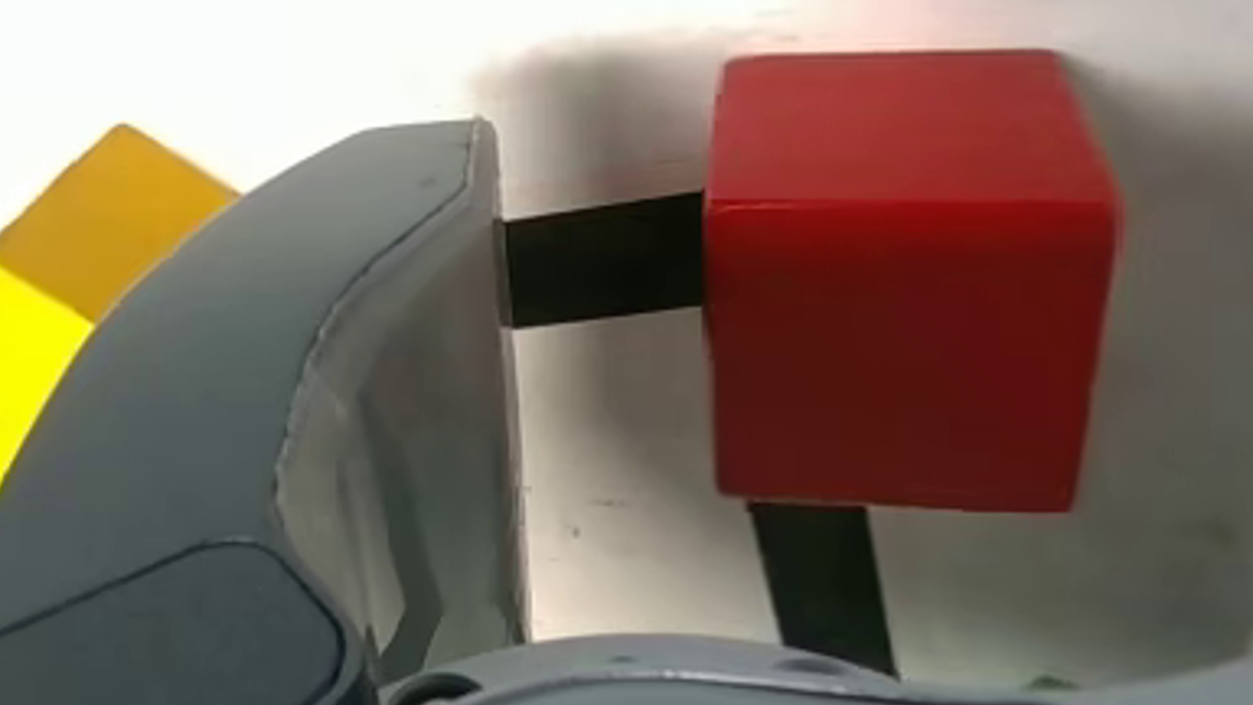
| camera range to the red cube near (905, 279) | 13 cm |
| the red cube near (905, 279)_width | 4 cm |
| depth reading for the yellow cube near (50, 314) | 16 cm |
